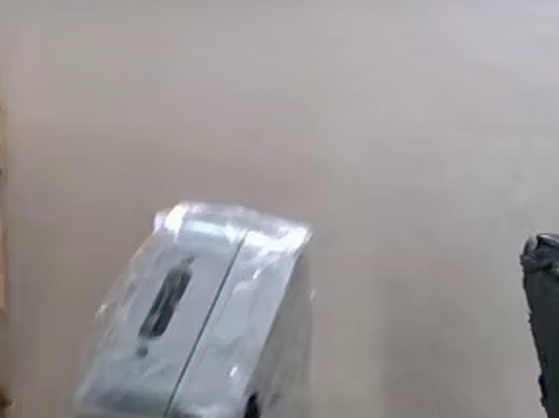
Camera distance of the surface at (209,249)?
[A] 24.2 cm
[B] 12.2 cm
[B] 12.2 cm
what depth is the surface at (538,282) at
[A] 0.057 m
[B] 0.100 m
[B] 0.100 m
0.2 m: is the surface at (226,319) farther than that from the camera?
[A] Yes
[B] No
[B] No
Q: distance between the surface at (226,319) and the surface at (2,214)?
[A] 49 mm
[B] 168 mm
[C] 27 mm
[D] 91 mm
[D] 91 mm
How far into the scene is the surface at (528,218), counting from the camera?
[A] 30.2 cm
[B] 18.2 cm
[B] 18.2 cm
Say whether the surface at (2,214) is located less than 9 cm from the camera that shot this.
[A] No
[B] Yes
[A] No
